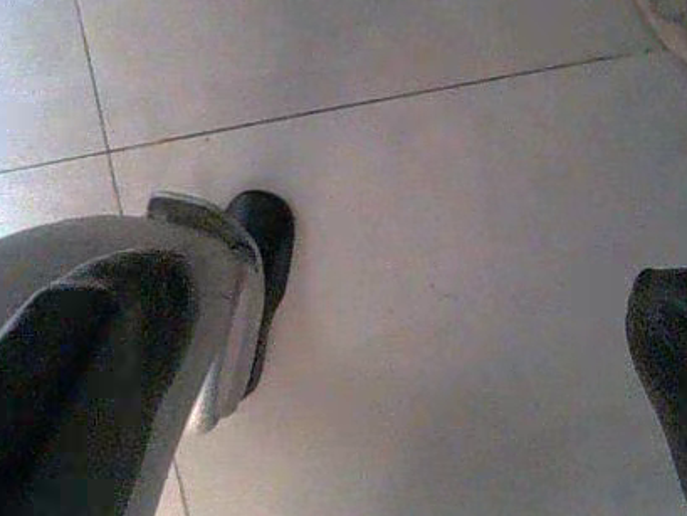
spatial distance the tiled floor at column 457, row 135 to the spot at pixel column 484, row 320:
17 cm.
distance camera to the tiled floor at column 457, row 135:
62 cm.
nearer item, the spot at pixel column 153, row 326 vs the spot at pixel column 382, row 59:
The spot at pixel column 153, row 326.
